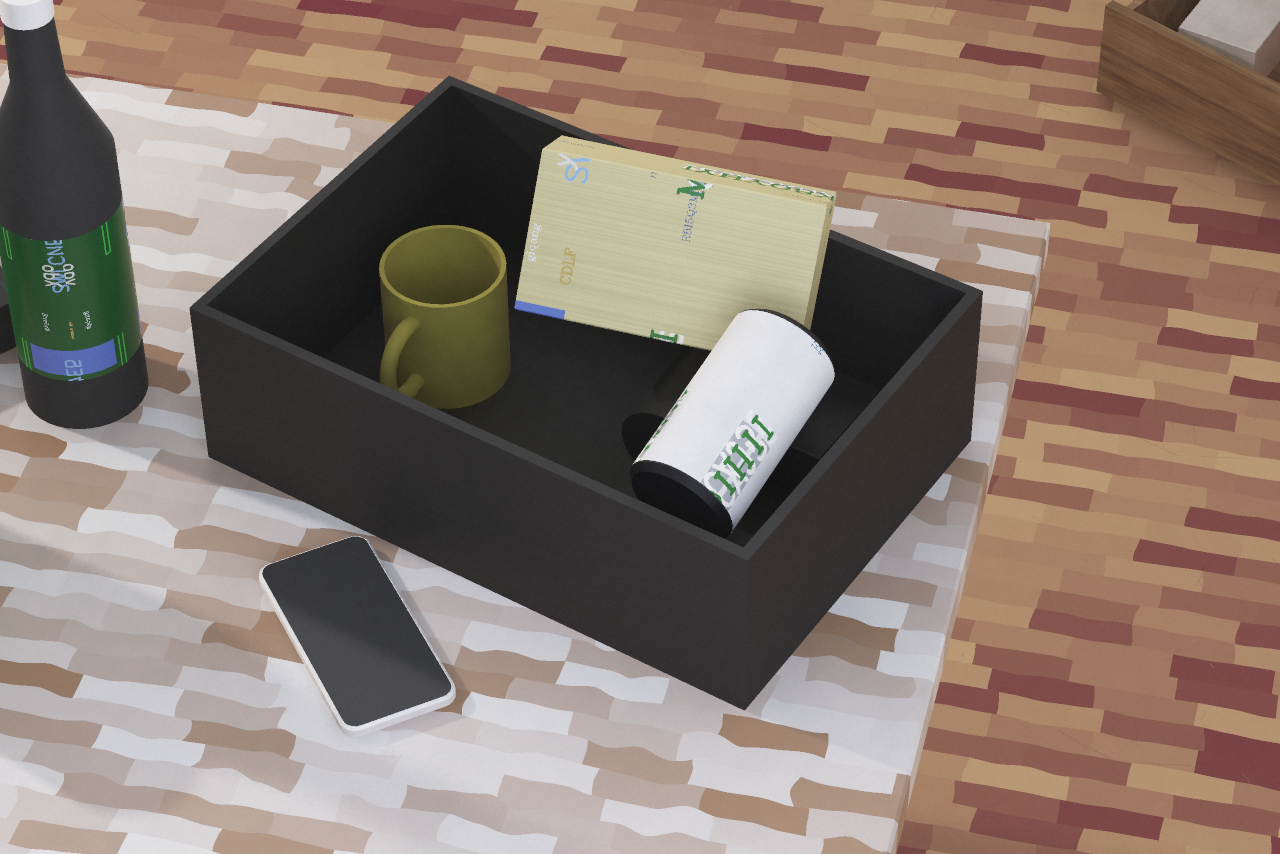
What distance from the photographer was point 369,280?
2160 millimetres

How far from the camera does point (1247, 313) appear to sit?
3206 mm

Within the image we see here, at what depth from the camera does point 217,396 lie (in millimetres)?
2043

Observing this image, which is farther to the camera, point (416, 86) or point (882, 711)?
point (416, 86)

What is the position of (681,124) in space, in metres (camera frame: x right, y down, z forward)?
(0.041, -0.298, 3.416)

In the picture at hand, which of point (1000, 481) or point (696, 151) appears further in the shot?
point (696, 151)

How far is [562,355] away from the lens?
2.147 meters

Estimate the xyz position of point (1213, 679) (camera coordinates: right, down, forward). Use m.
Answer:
(0.476, 0.210, 2.874)

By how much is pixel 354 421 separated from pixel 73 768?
9.96 inches

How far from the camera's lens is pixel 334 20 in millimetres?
3544

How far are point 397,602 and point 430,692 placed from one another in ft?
0.240

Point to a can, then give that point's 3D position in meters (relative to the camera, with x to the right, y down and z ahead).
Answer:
(734, 421), at (0.052, -0.003, 1.894)

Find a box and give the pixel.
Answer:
[668, 243]

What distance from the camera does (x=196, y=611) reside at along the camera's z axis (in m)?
1.994

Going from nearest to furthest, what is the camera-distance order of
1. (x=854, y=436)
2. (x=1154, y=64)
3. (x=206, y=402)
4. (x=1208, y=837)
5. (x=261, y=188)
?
(x=854, y=436) < (x=206, y=402) < (x=261, y=188) < (x=1208, y=837) < (x=1154, y=64)

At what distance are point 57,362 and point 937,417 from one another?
525mm

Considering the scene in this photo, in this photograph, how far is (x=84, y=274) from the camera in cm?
202.6

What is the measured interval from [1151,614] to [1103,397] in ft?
0.886

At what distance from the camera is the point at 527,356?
7.043 ft
